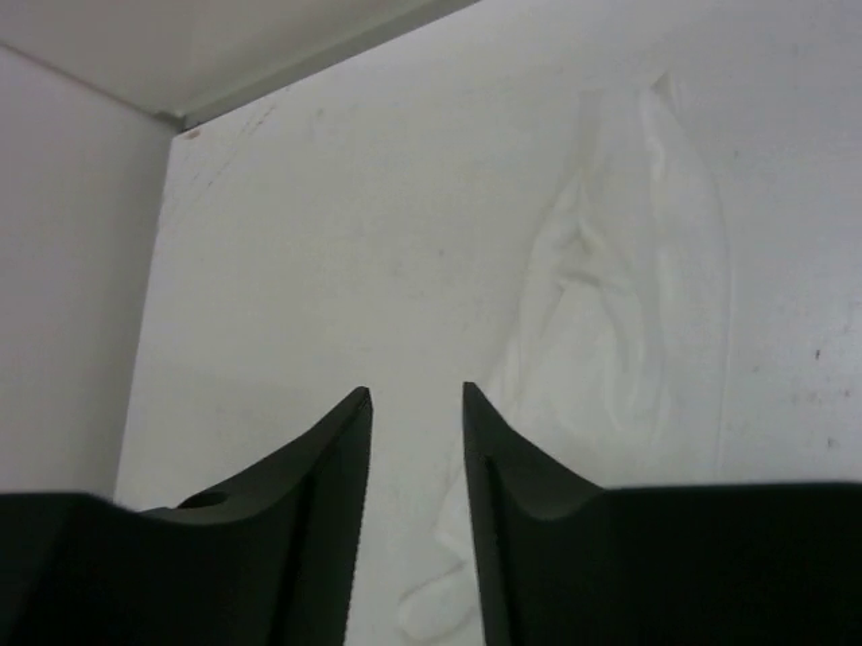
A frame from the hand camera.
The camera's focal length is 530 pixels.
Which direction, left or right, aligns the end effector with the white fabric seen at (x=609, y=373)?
Should be right.
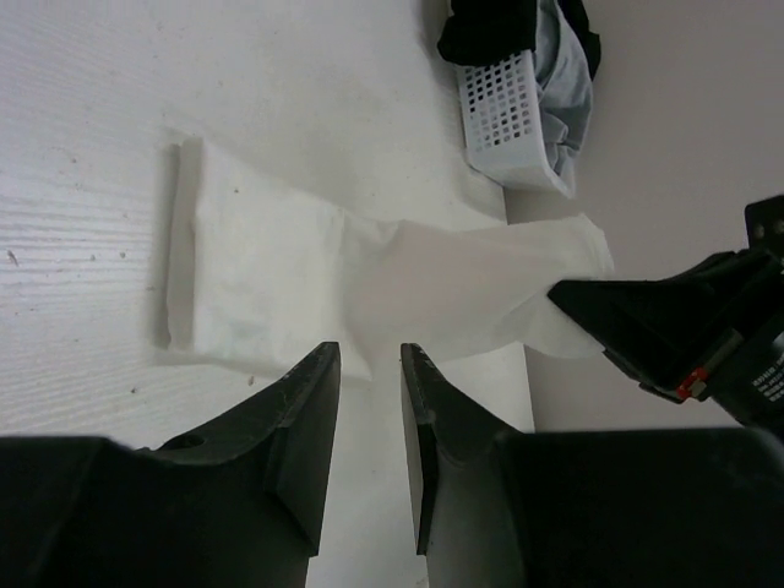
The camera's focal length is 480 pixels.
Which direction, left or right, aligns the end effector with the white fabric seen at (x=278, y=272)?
Should be left.
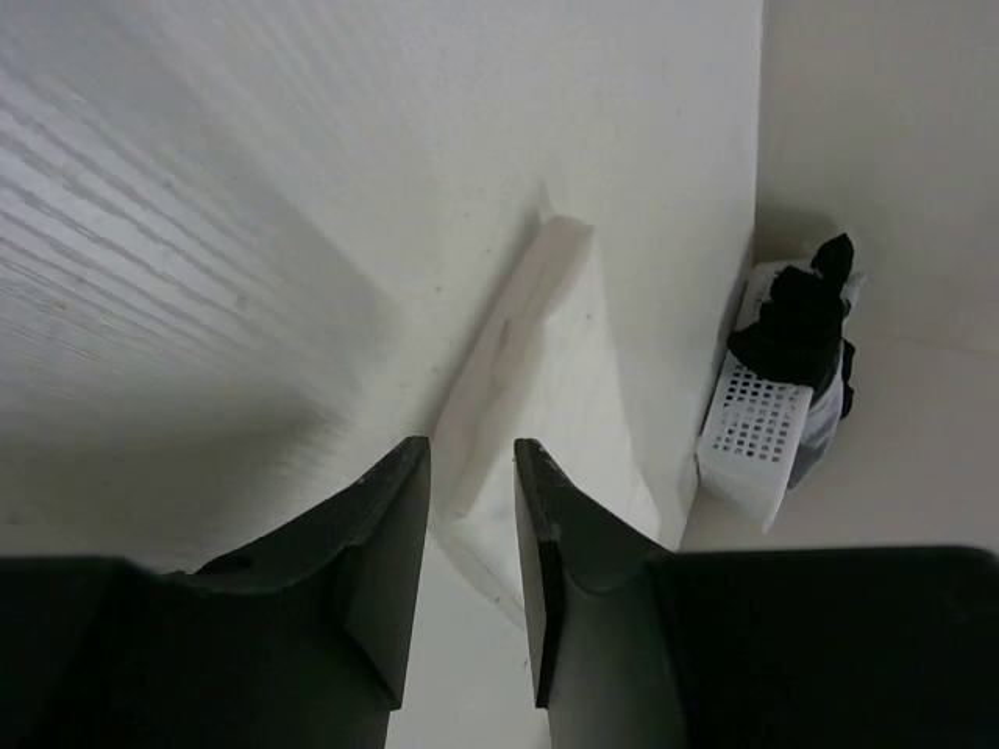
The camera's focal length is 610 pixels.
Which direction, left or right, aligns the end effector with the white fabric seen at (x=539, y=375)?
Should be right.
